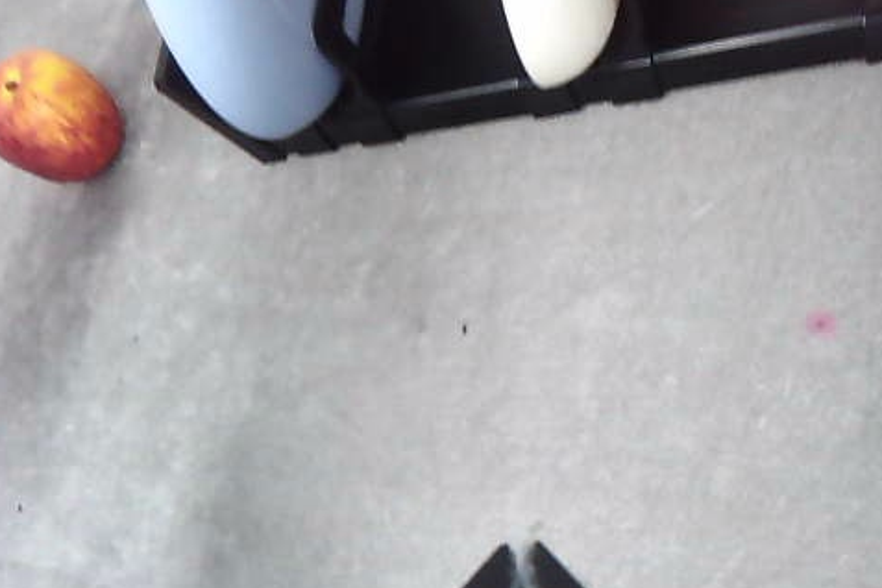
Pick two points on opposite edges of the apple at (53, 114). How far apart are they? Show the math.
True span: about 7.1 cm
Edges: (25, 171), (79, 63)
Span in the image = sqrt((79 - 25)^2 + (171 - 63)^2) = 121 px
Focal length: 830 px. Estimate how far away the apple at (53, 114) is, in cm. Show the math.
Depth = focal length * true span / span in the image = 830 * 7.1 / 121 = 48.7 cm
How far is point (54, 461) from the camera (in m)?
0.493
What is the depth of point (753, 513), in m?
0.328
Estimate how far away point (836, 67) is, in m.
0.355
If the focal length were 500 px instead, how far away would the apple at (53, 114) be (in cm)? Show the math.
Depth = focal length * true span / span in the image = 500 * 7.1 / 121 = 29.3 cm
